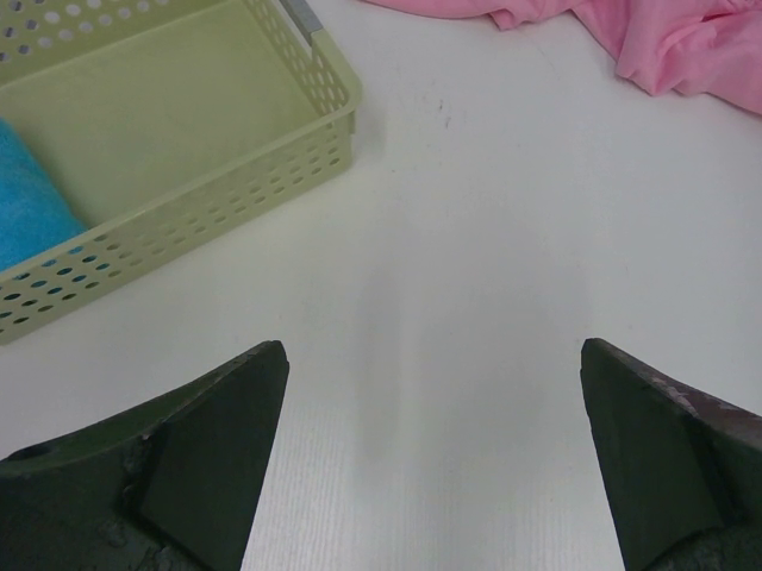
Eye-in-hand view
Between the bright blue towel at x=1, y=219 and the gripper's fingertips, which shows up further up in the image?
the bright blue towel at x=1, y=219
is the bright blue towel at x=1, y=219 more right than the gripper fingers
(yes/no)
no
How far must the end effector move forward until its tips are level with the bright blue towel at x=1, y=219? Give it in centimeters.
14.3
